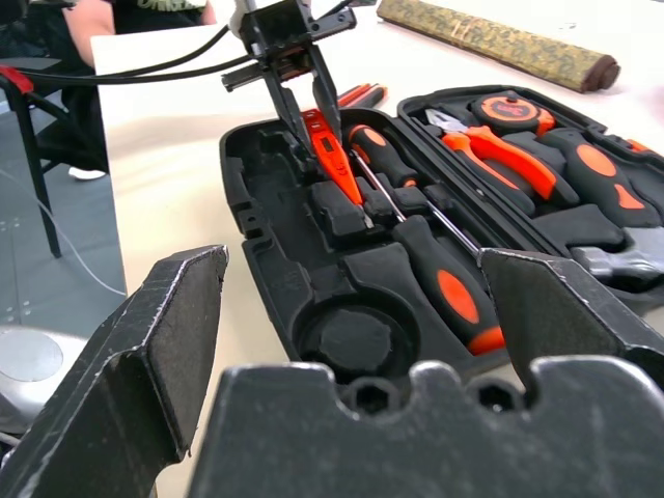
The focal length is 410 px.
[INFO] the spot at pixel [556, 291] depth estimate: 0.07 m
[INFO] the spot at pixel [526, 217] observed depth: 0.24 m
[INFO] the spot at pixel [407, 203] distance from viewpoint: 0.26 m
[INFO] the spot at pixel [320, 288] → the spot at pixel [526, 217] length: 0.13 m
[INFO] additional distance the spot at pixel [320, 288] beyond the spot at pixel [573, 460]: 0.17 m
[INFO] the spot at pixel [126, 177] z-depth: 0.32 m
